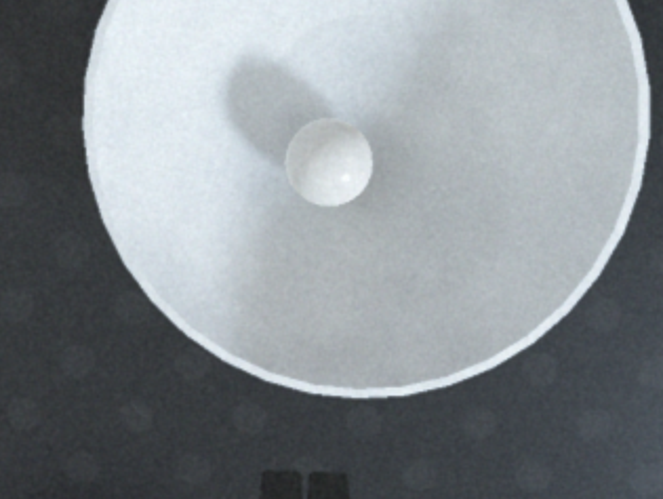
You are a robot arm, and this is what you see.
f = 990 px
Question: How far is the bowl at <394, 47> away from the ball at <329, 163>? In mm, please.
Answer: 54 millimeters

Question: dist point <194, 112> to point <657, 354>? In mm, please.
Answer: 199 millimeters

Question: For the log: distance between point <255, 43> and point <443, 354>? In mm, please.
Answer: 129 millimeters

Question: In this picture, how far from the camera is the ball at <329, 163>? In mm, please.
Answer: 336 millimeters

